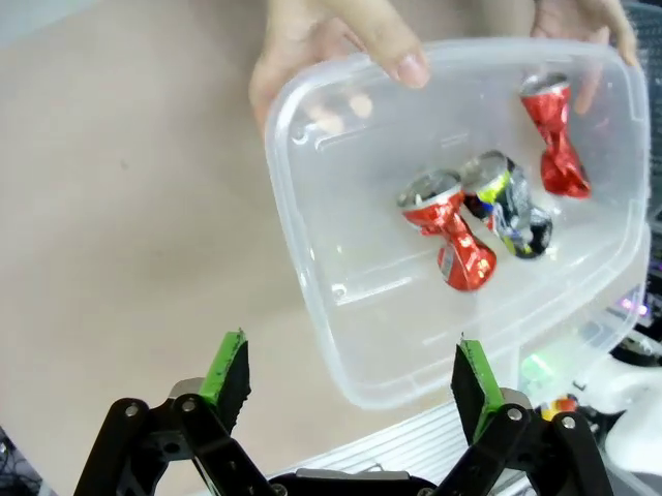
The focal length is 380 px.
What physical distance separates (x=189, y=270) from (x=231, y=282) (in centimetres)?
4.5

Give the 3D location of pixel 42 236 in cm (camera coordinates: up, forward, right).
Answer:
(1.8, 30.3, -29.3)

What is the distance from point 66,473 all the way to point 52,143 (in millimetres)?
443

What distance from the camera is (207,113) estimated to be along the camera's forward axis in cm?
32.8

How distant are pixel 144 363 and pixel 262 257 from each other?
0.594 feet

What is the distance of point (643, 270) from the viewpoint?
2.141 feet

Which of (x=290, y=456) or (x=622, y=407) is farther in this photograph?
(x=622, y=407)

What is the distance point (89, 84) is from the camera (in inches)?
11.08

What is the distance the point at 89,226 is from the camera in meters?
0.32

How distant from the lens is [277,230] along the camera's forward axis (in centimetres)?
38.0

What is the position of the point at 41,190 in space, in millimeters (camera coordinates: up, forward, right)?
(63, 292, -288)

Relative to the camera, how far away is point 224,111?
13.08 inches

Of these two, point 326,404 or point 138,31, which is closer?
point 138,31

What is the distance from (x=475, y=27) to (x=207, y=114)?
33.7cm

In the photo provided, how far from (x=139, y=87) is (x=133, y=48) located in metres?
0.04

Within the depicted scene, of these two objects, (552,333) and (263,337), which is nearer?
(263,337)

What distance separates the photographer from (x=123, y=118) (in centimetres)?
30.3

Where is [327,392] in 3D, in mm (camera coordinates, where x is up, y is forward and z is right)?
(-175, 453, -5)

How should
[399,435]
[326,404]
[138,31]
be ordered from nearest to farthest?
[138,31] < [326,404] < [399,435]

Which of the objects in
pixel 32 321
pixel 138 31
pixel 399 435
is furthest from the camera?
pixel 399 435

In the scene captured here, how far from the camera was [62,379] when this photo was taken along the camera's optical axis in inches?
13.49

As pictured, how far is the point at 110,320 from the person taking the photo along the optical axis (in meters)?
0.35

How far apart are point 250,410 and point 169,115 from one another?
0.35 m
